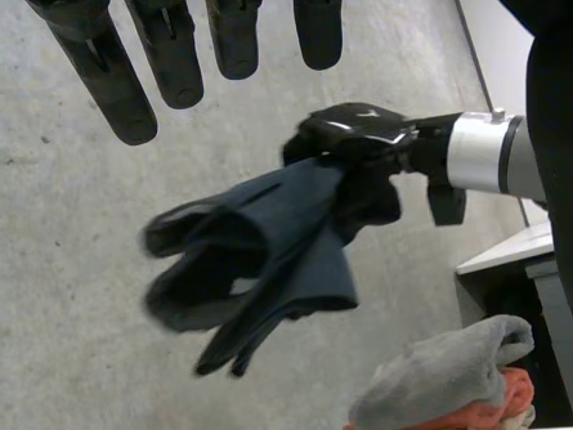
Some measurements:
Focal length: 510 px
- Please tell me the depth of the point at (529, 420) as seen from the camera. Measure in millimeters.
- Approximately 614 millimetres.
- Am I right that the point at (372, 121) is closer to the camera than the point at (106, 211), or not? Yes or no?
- Yes.
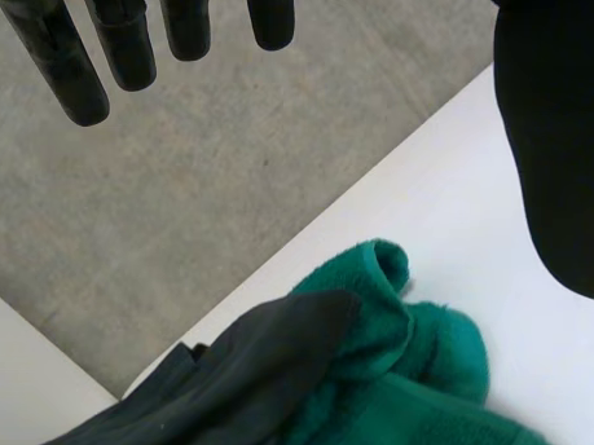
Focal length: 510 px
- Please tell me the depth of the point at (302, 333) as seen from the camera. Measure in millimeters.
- Approximately 256 millimetres.
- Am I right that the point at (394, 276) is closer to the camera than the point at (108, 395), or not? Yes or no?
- Yes.
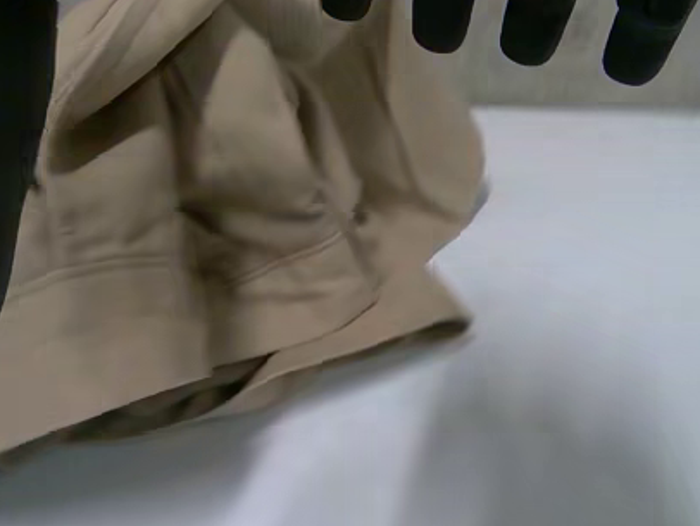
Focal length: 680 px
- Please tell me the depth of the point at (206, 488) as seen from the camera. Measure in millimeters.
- Approximately 243 millimetres.
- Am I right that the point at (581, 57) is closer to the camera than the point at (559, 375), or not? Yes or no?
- No.
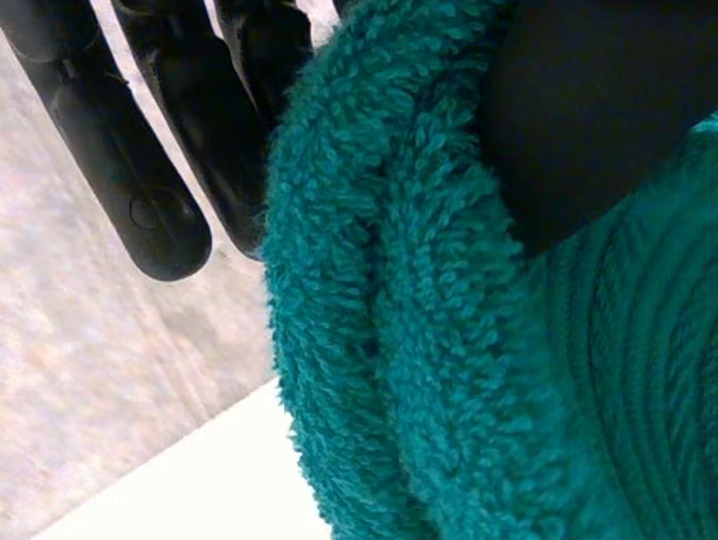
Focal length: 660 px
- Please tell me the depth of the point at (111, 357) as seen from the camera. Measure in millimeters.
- Approximately 655 millimetres.
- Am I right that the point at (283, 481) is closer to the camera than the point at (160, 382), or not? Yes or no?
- Yes.
